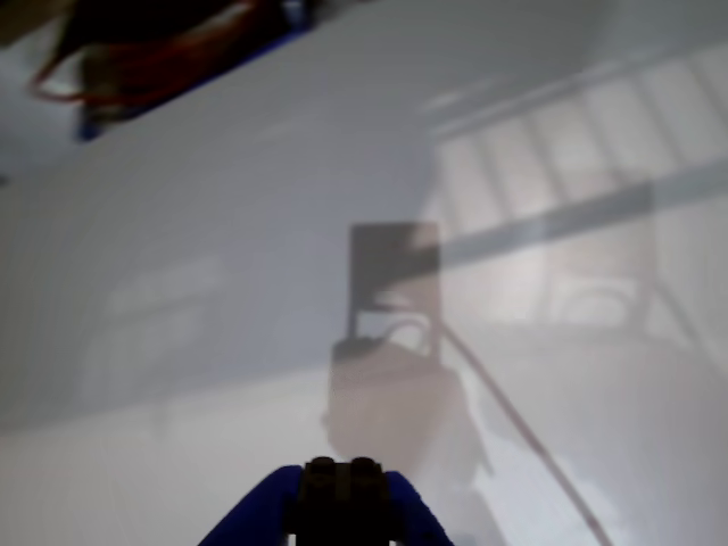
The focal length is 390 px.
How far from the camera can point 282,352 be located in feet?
0.84

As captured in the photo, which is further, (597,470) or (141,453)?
(141,453)

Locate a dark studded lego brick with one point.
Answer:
(342, 491)

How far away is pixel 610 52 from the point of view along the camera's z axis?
0.695 ft

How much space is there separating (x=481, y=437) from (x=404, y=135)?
0.18 meters

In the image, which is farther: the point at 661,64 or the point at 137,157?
the point at 137,157

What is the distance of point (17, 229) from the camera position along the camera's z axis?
0.38 m

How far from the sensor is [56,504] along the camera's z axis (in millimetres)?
309

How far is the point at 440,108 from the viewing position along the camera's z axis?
0.24m

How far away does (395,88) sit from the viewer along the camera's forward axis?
10.05 inches

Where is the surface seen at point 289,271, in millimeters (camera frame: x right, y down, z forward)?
(-49, -5, 265)

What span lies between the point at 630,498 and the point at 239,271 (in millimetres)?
256

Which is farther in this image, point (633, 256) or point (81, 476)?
point (81, 476)

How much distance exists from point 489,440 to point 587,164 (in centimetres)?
15.4

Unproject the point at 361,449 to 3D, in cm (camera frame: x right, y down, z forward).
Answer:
(0.0, 9.8, 22.6)

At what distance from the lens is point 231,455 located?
0.851 ft

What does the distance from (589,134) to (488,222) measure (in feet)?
0.22

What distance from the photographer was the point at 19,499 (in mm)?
326
